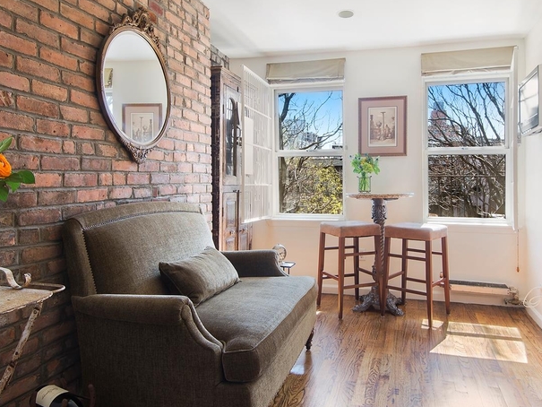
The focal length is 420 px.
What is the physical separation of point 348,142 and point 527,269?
206 centimetres

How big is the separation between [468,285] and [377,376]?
187 cm

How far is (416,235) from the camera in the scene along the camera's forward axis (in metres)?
3.39

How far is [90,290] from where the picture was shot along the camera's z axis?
190 centimetres

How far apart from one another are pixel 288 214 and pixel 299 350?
2442 millimetres

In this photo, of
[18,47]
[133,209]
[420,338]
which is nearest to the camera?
[18,47]

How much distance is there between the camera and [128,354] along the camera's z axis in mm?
1811

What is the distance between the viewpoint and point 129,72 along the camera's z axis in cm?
237

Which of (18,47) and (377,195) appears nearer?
(18,47)

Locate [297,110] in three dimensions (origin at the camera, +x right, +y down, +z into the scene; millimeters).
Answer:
(313, -1032, 4590)

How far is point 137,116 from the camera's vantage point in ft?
8.02

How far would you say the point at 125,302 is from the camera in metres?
1.78

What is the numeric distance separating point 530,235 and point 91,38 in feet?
12.0

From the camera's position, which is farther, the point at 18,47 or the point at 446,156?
the point at 446,156

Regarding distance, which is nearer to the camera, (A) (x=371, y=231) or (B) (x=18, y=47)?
(B) (x=18, y=47)

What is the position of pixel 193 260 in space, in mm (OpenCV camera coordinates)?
(-399, 296, 2247)

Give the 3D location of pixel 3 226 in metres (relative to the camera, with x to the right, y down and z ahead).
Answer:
(-1.02, 0.08, 1.70)

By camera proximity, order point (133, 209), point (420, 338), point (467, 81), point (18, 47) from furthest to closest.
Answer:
point (467, 81), point (420, 338), point (133, 209), point (18, 47)

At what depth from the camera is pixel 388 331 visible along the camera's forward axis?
320 cm

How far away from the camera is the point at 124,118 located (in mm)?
2333

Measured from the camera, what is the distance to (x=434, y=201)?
13.6 ft

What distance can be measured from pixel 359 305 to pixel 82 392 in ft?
7.93

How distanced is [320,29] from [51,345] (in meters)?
3.12
